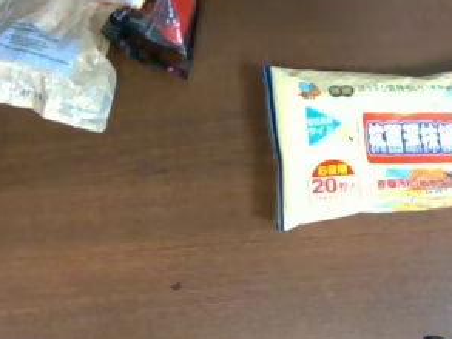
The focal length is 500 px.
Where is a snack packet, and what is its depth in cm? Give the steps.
Pixel: (394, 144)
Edge pixels: (396, 75), (401, 209)
Apparent span = √((401 - 396)² + (209 - 75)²) = 134 px
Real span ≈ 10.9 cm
Depth = focal length × real span / apparent span = 500 × 10.9 / 134 = 40.7 cm
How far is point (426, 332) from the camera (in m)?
0.41
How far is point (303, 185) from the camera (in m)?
0.39
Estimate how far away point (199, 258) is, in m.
0.41
